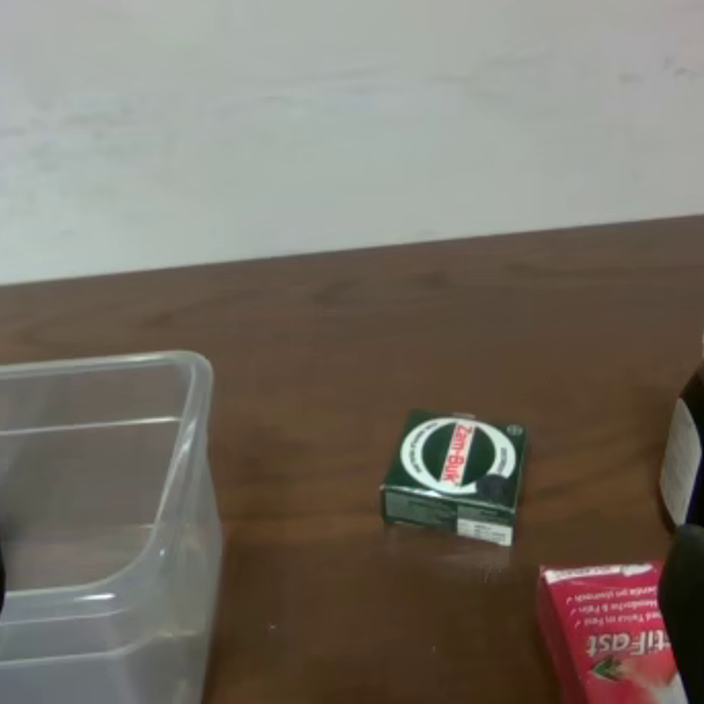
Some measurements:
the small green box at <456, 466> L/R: Right
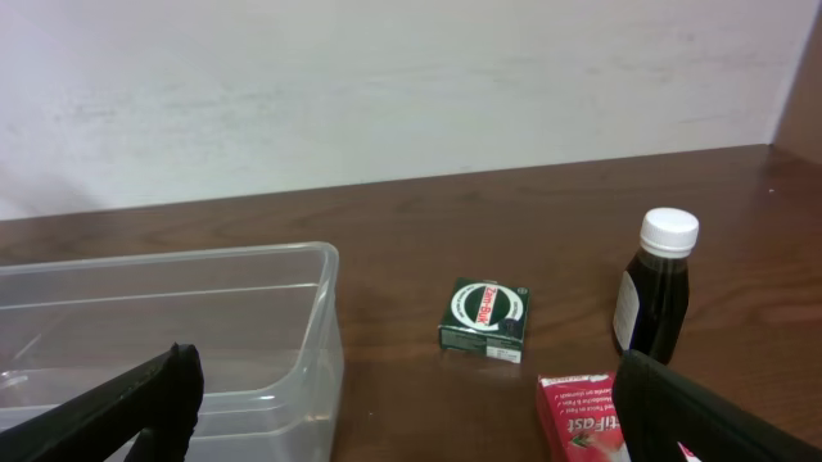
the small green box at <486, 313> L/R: Right
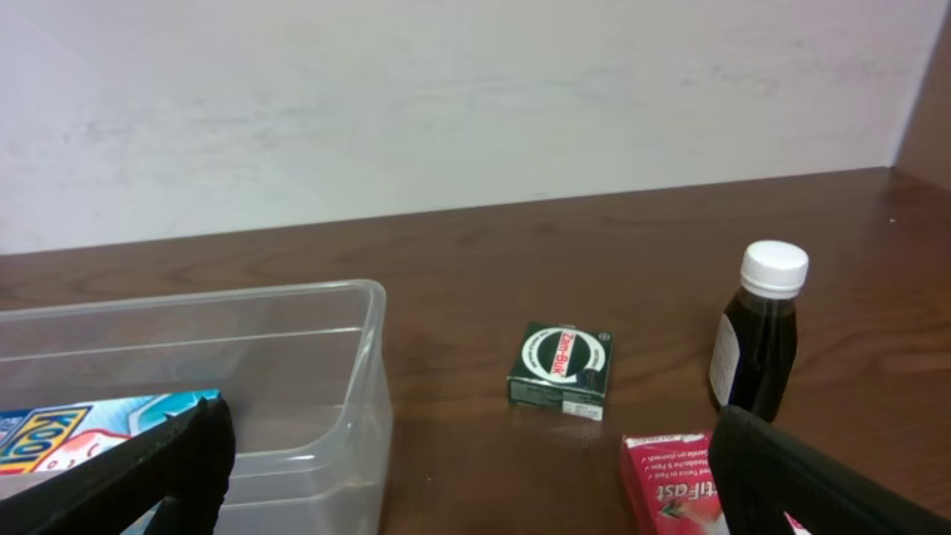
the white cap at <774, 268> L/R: Right
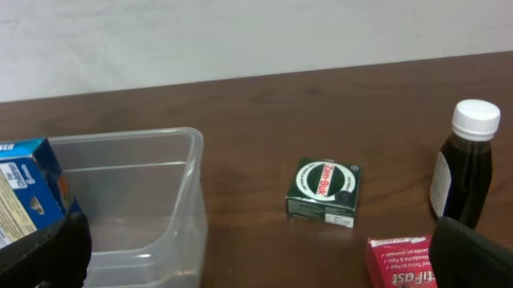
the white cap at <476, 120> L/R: Right
